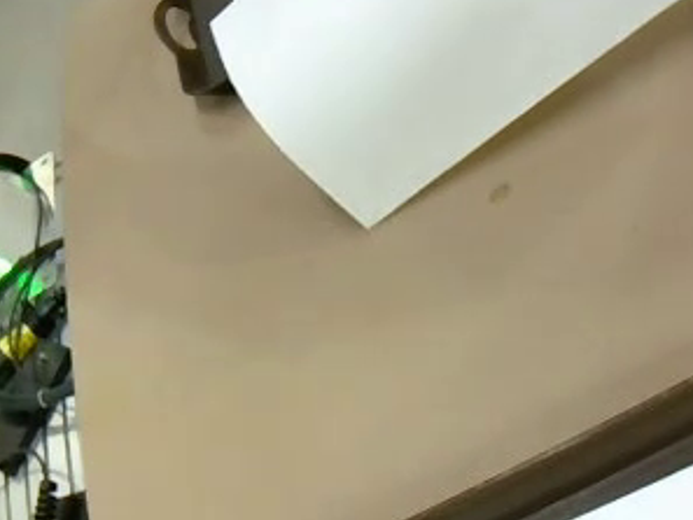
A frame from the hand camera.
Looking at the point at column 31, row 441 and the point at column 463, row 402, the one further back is the point at column 31, row 441.
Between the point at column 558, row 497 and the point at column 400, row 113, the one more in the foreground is the point at column 558, row 497.
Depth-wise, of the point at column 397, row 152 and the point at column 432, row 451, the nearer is the point at column 432, row 451.
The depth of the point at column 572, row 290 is 49.5 cm.
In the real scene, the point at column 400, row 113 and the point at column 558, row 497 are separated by 26.0 cm, point to point.
